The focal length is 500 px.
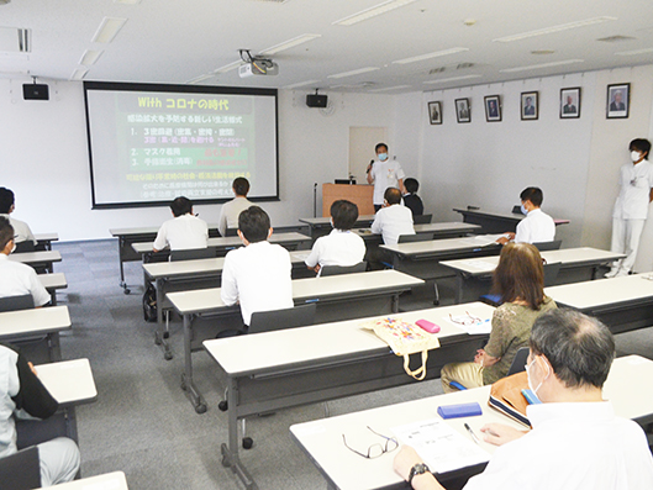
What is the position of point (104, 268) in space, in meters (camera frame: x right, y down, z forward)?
(-3.19, 0.34, 7.16)

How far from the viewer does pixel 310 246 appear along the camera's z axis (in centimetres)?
675

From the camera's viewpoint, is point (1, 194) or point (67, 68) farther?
point (67, 68)

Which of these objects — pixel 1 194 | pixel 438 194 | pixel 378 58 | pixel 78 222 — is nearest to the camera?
pixel 1 194

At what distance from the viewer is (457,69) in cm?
739

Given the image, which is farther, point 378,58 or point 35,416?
point 378,58

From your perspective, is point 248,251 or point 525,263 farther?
point 248,251

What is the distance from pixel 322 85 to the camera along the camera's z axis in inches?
371

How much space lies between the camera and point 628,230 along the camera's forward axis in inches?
271

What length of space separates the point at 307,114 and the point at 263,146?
3.99 feet

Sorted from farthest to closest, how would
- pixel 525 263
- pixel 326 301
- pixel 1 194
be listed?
pixel 1 194
pixel 326 301
pixel 525 263

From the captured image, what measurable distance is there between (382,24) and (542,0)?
1.35 metres

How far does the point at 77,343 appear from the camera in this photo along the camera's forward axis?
4.43 m

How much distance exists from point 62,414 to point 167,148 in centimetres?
767

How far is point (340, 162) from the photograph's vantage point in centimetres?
1097

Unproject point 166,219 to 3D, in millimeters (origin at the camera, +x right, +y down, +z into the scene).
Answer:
(-3058, -494, 9526)

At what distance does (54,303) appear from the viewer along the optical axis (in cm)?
421

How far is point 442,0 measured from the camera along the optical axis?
3.81m

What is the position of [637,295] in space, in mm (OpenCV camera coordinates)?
(2233, 364, 3692)

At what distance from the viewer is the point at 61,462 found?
187 centimetres

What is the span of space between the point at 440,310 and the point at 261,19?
292 centimetres

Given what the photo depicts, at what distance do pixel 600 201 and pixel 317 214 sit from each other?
5358 millimetres

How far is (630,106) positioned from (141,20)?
6.34 metres
